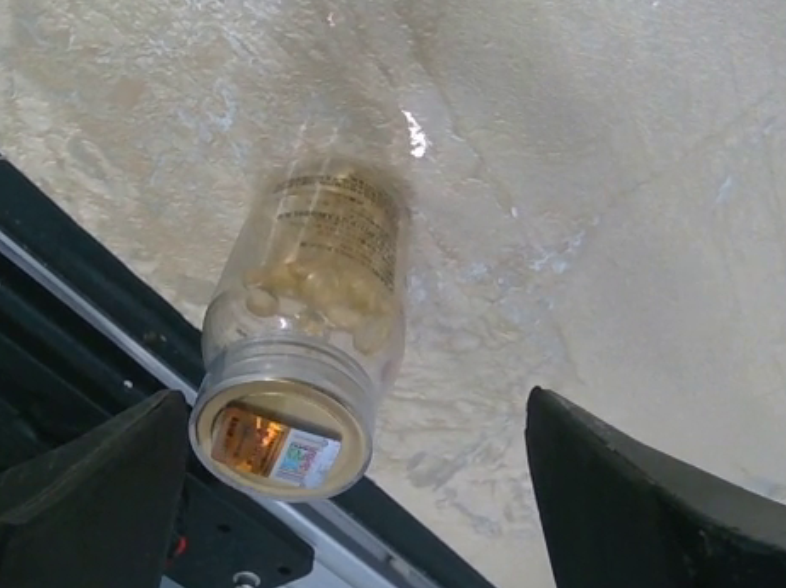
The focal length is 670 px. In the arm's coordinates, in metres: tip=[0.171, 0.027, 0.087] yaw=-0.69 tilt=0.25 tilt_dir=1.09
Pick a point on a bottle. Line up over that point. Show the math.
Bottle: pixel (305, 318)
Spot straight below the gripper: (355, 400)
Error right in the picture ≈ -0.011 m
Error up in the picture ≈ 0.017 m
Picture right, in the arm's axes = (cos(yaw), sin(yaw)) = (cos(-0.69), sin(-0.69)) = (0.771, -0.637)
Picture up, in the arm's axes = (-sin(yaw), cos(yaw)) = (0.637, 0.771)
Move = error right · picture right + error up · picture up = -0.011 · (0.771, -0.637) + 0.017 · (0.637, 0.771) = (0.002, 0.020) m
Goal = tip + move = (0.171, 0.027) + (0.002, 0.020) = (0.173, 0.047) m
Length of the move = √(0.002² + 0.020²) = 0.02010 m
Lined up before the move (within 0.02 m)? 0.02010 ≥ 0.02, so no
